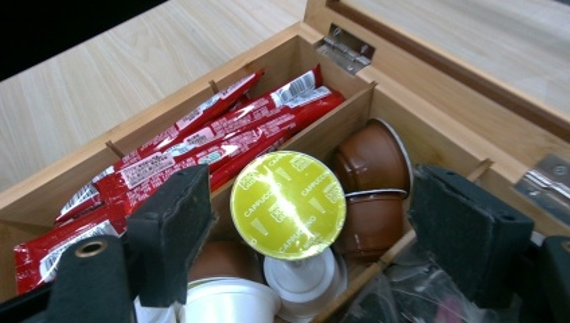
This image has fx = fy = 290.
Query: What's the distance from my viewpoint to the spot at pixel (226, 106)?
Result: I'd say 0.174 m.
Query: Find the depth of the spot at pixel (49, 170).
Result: That's 0.163 m.
Query: How far are the spot at pixel (226, 106) and the spot at pixel (222, 28) from each other?
Result: Looks like 0.210 m.
Query: Roughly how much farther back than the spot at pixel (395, 47) is the spot at pixel (104, 72)?
Result: 0.163 m.
Query: Figure out whether the spot at pixel (222, 28) or the spot at pixel (374, 54) is nearer the camera.
Result: The spot at pixel (374, 54) is closer.
Query: How far would I have to move to get from the spot at pixel (395, 47) to the spot at pixel (104, 72) in a straight line?
Result: My estimate is 0.312 m.
Query: Roughly how far is the spot at pixel (374, 54) from the spot at pixel (49, 170) in the actual scene?
Result: Best guess: 0.198 m.
